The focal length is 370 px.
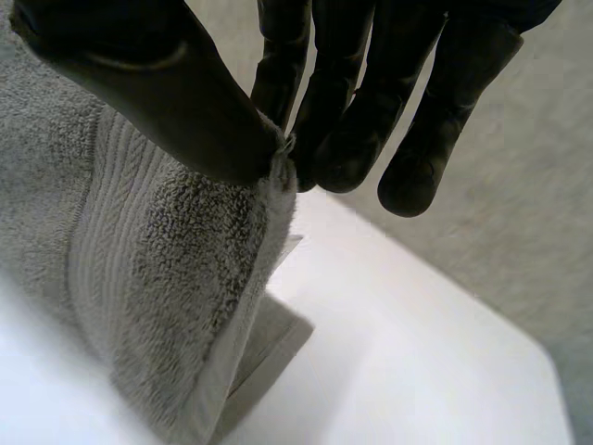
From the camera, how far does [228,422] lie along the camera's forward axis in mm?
325

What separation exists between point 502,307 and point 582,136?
305 millimetres

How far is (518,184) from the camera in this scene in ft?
1.92

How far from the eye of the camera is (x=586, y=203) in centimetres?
55.0

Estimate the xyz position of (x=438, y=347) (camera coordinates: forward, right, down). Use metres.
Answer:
(0.508, 0.204, 0.179)

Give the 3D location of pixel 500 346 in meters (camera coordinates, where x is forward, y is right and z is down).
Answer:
(0.572, 0.328, 0.201)

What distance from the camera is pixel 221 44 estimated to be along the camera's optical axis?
0.78 m

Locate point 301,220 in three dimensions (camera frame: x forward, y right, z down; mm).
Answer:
(620, 14, 1)

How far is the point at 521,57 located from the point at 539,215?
24.6 cm

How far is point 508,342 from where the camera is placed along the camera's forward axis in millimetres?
588

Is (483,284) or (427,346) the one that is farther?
(483,284)

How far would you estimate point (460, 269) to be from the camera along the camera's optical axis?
26.10 inches

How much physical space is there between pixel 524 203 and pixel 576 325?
222 millimetres

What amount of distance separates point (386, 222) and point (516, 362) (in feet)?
1.01

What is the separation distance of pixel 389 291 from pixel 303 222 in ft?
0.58

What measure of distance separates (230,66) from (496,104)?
1.716ft

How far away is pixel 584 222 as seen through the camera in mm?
557

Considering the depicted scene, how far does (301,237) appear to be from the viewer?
547 mm

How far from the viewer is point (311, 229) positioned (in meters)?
0.61
